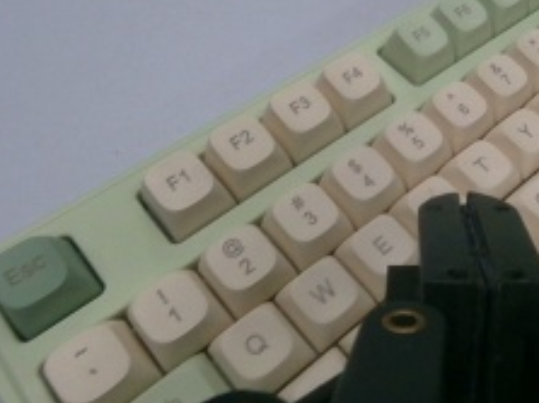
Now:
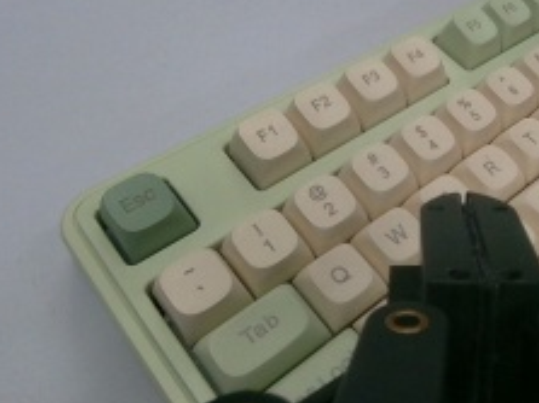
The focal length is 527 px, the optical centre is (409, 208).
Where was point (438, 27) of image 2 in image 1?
[382, 38]
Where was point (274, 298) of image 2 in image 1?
[180, 375]
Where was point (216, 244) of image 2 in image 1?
[119, 314]
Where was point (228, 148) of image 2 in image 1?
[140, 195]
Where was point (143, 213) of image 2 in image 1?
[31, 285]
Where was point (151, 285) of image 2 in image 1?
[42, 368]
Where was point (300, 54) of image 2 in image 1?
[245, 68]
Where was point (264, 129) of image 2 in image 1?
[175, 175]
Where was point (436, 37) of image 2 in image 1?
[381, 49]
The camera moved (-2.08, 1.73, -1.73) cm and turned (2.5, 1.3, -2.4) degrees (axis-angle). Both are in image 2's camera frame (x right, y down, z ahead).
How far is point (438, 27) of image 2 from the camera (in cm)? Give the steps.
Match in image 1: (382, 38)
Lens distortion: small
With the camera's turn undone = (382, 38) rotated by (-2.5, -1.3, 2.4) degrees = (377, 62)
Parallax in x = 377 - 438 = -61 px
Pixels from centre = 377 - 409 = -32 px
Depth = (focal length · move right - pixels from centre · move ahead) / parallax = (527 · (-2.08) - (-32) · (-1.73)) / (-61) = (-1096.16 - 55.36) / (-61) = -1151.52 / (-61) = 18.9 cm
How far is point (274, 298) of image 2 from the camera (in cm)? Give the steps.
Match in image 1: (180, 375)
Lens distortion: small
With the camera's turn undone = (180, 375) rotated by (-2.5, -1.3, 2.4) degrees = (155, 392)
Parallax in x = 155 - 274 = -119 px
Pixels from centre = 155 - 409 = -254 px
Depth = (focal length · move right - pixels from centre · move ahead) / parallax = (527 · (-2.08) - (-254) · (-1.73)) / (-119) = (-1096.16 - 439.42) / (-119) = -1535.58 / (-119) = 12.9 cm
